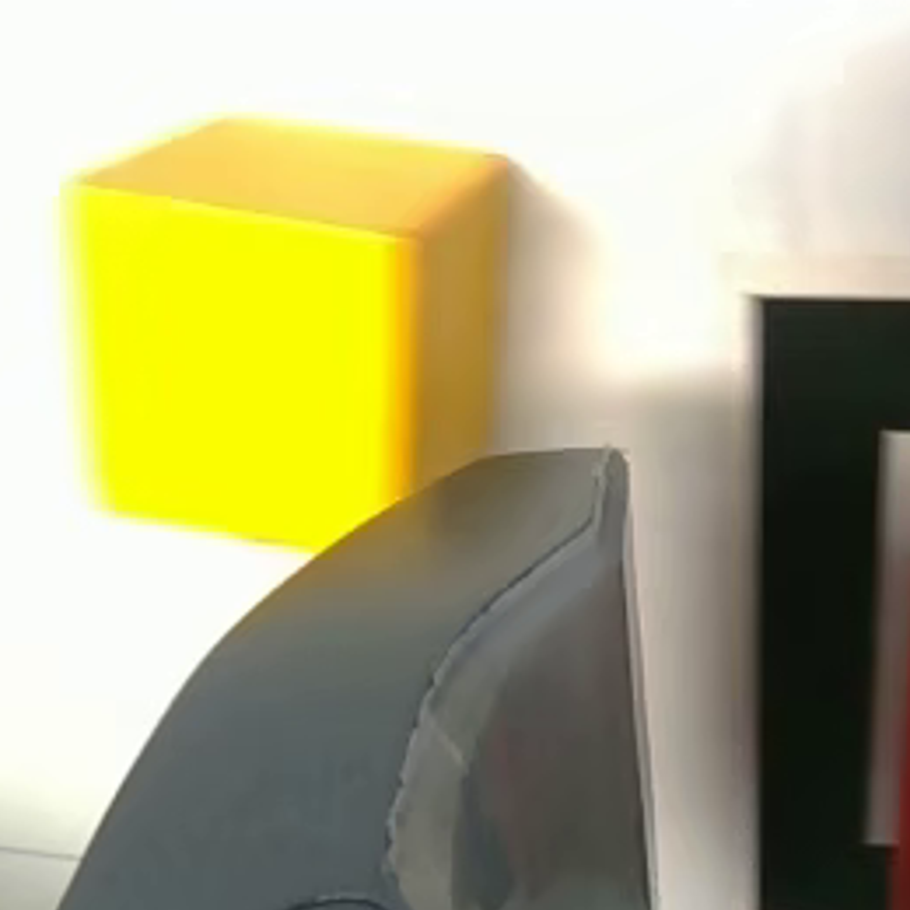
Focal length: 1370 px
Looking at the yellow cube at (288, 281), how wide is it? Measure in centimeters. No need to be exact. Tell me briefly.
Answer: Width-wise, the yellow cube at (288, 281) comes in at 5 centimeters.
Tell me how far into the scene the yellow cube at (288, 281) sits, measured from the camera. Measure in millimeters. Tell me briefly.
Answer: The depth of the yellow cube at (288, 281) is 146 millimeters.
